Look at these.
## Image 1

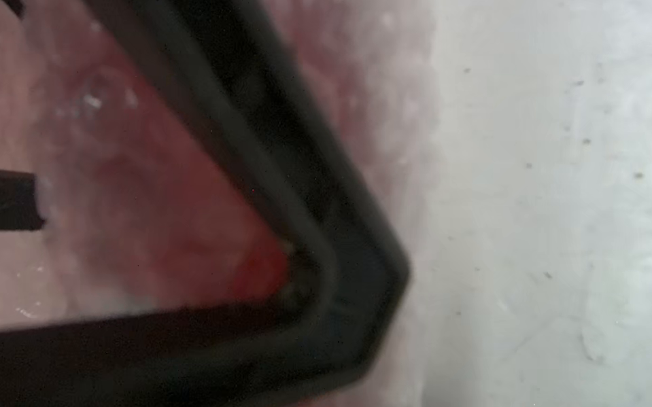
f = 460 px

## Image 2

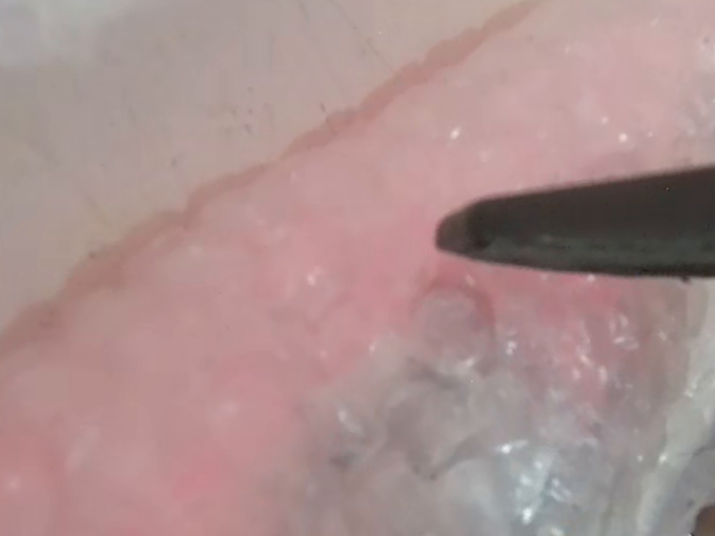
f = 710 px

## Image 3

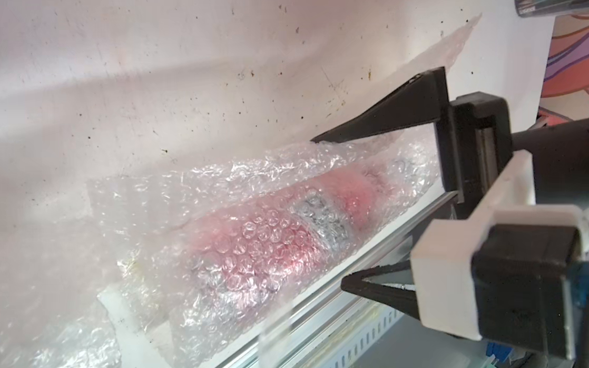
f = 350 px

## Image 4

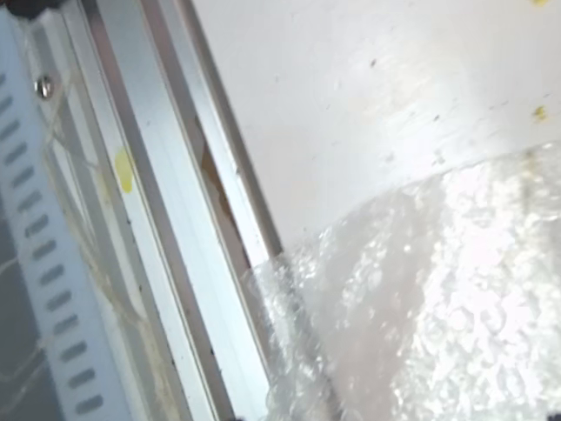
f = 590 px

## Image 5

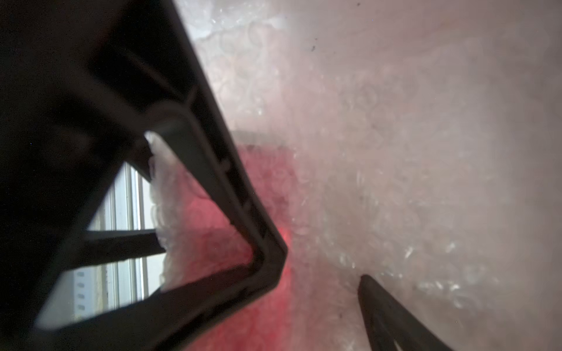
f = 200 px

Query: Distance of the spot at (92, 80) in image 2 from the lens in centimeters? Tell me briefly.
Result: 8.0 centimetres from the camera.
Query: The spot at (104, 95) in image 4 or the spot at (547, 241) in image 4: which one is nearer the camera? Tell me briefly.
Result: The spot at (547, 241) in image 4 sits closer.
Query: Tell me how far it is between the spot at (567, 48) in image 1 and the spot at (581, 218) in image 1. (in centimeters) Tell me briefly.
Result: 2.9 centimetres
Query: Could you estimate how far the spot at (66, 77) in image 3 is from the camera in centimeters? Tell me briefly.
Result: I'd say 16.2 centimetres.
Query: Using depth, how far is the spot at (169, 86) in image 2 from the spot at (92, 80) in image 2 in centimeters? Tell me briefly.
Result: It's about 1.0 centimetres.
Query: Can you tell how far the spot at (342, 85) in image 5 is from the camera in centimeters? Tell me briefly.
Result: The camera is 10.9 centimetres from the spot at (342, 85) in image 5.
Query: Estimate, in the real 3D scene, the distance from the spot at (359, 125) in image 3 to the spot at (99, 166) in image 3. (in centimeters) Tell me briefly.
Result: It's about 14.6 centimetres.
